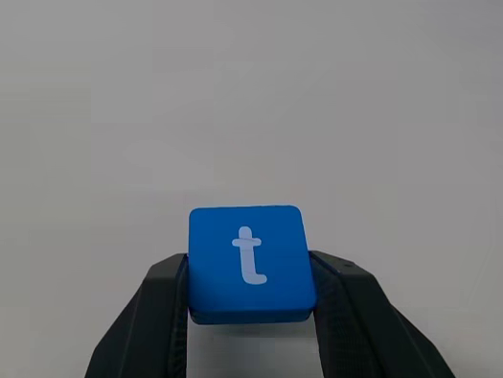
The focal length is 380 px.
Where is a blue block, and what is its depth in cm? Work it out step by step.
Pixel: (248, 256)
Edge pixels: (188, 266), (310, 263)
Size in pixels = sqrt((310 - 188)^2 + (266 - 263)^2) = 122 px
Actual size ≈ 3.0 cm
Depth = focal length * actual size / size in pixels = 380 * 3.0 / 122 = 9.3 cm
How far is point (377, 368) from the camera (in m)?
0.06
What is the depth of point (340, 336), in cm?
7.3
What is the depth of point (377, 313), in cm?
6.7
